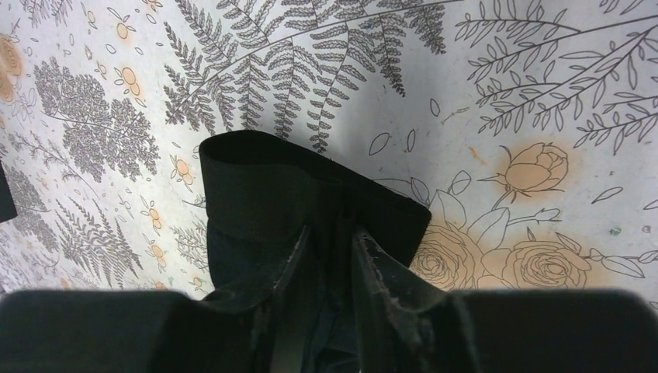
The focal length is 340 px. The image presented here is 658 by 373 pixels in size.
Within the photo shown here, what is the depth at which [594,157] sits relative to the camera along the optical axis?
102mm

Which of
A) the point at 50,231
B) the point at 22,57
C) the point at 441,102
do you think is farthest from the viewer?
the point at 50,231

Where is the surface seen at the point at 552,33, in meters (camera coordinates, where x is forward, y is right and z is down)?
(0.096, 0.064, -0.045)

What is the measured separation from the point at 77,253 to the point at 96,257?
4.2cm

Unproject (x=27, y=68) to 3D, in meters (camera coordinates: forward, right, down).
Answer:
(0.245, -0.224, -0.089)

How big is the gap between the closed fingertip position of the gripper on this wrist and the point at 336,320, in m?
0.05

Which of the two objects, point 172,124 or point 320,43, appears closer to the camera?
point 320,43

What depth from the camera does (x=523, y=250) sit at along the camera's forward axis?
0.12m

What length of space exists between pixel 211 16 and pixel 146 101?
0.247 feet

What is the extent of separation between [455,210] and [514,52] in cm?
5.9

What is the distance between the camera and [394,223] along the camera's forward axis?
139 millimetres

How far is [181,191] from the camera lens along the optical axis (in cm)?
21.3

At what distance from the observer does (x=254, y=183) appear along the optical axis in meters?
0.15

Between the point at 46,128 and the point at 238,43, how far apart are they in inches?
8.83

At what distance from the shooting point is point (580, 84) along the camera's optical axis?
97mm

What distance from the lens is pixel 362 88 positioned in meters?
0.13

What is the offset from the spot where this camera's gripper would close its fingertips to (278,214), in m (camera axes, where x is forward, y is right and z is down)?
(0.008, -0.024, -0.007)

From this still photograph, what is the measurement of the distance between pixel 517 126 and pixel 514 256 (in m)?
0.05

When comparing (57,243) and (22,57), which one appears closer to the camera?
(22,57)

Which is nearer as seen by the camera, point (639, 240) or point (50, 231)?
point (639, 240)

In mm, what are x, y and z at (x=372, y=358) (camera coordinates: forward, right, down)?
(86, 10, 43)

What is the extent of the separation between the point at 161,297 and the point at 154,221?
23.7 cm

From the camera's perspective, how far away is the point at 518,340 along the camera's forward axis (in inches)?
1.23

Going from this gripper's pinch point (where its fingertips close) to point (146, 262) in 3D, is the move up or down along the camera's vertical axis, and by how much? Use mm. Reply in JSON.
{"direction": "down", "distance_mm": 41}

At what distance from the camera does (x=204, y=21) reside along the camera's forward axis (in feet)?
0.50

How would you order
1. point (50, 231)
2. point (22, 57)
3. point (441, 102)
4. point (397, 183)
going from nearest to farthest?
point (441, 102) → point (397, 183) → point (22, 57) → point (50, 231)

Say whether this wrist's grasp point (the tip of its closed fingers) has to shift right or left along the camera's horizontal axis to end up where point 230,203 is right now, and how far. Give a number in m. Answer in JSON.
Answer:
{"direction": "left", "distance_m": 0.049}
